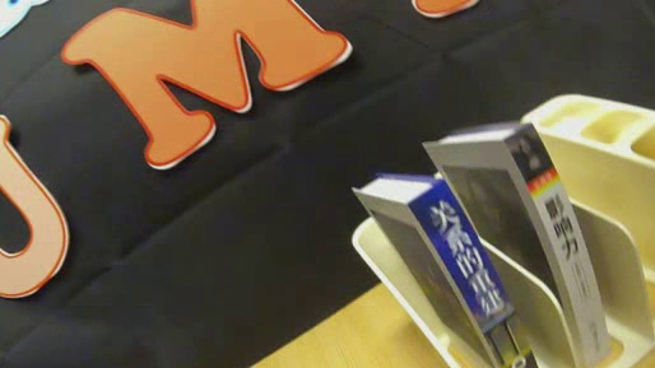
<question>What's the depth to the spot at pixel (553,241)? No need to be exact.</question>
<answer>The spot at pixel (553,241) is at a depth of 27 centimetres.</answer>
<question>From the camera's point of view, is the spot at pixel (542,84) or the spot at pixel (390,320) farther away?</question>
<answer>Of the spot at pixel (390,320) and the spot at pixel (542,84), the more remote from the camera is the spot at pixel (542,84).</answer>
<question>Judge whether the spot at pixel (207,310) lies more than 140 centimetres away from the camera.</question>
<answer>Nope</answer>
